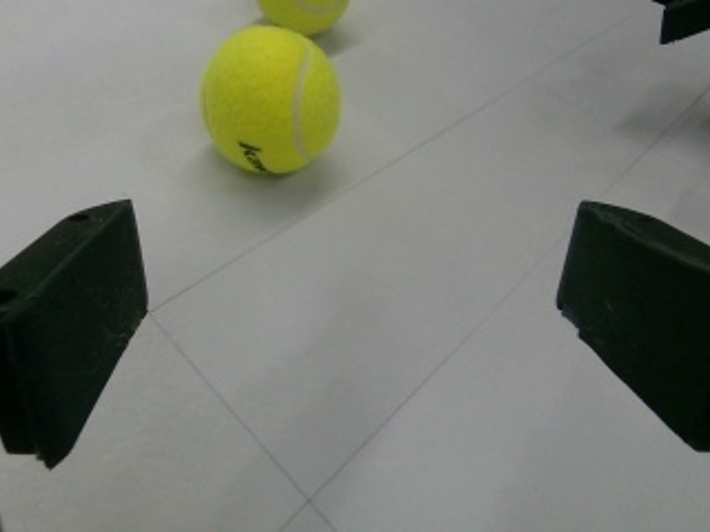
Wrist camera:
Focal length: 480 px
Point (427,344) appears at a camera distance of 19.9 cm.
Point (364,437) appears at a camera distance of 16.9 cm.
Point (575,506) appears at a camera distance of 17.0 cm.
